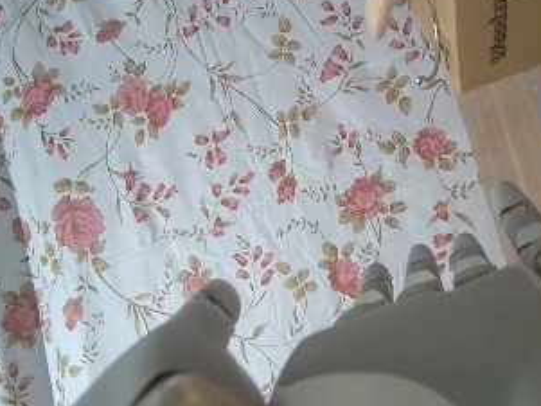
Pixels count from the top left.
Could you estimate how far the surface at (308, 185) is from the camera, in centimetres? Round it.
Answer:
That's 60 centimetres.
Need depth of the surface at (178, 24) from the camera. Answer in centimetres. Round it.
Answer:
About 67 centimetres.
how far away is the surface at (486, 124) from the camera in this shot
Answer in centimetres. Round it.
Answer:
Its depth is about 42 centimetres.
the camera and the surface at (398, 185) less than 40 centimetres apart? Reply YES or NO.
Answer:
NO
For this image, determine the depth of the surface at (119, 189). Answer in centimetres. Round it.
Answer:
Around 69 centimetres.
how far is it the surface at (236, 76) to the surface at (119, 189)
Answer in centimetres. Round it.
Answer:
Roughly 24 centimetres in a straight line.
